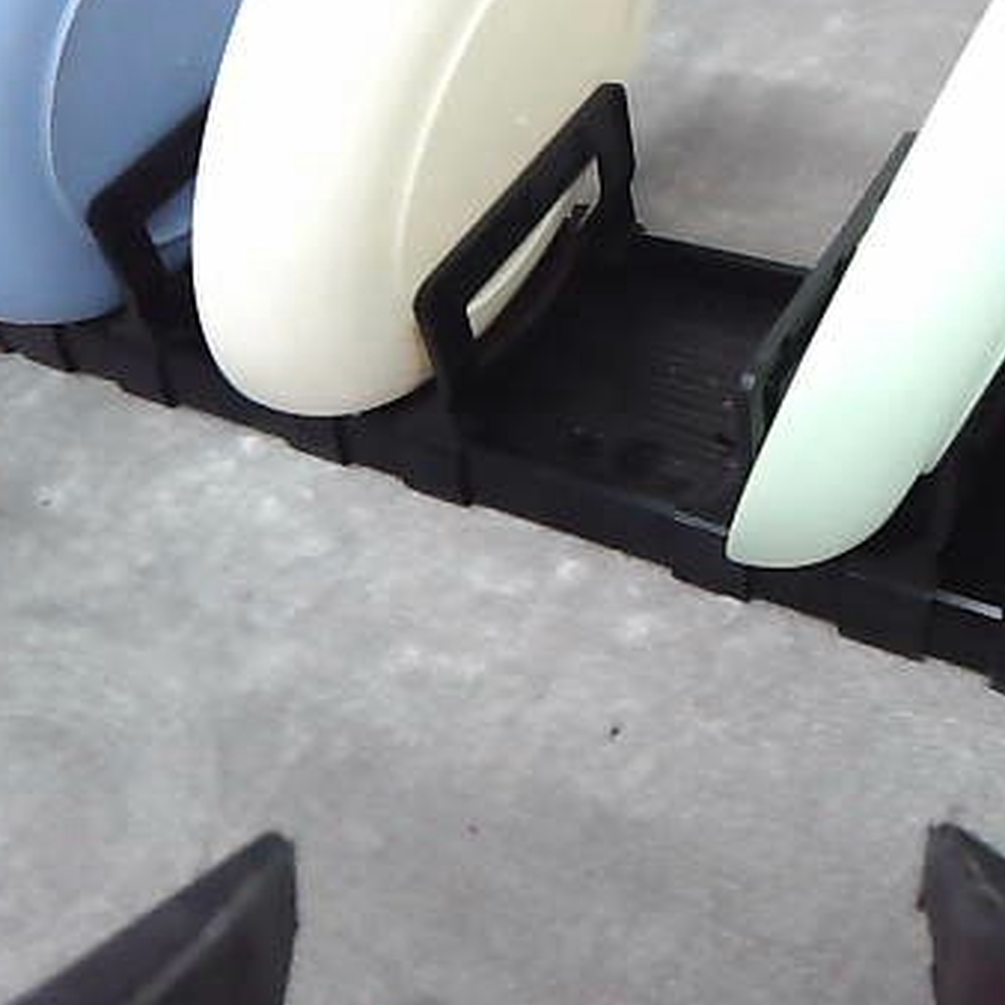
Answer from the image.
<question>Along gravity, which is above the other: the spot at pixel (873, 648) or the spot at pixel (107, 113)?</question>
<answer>spot at pixel (107, 113)</answer>
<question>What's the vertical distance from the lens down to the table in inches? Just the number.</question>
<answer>11.3</answer>
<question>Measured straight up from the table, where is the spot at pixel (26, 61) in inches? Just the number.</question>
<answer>4.9</answer>
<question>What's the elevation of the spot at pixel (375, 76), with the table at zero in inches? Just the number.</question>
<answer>5.5</answer>
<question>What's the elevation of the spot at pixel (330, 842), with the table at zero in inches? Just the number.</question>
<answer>0.0</answer>
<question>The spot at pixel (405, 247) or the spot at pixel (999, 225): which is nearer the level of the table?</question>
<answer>spot at pixel (405, 247)</answer>
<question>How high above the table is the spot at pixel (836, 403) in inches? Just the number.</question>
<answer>4.4</answer>
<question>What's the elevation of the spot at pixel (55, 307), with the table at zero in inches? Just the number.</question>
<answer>1.8</answer>
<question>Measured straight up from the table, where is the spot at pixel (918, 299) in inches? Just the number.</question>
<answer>5.2</answer>
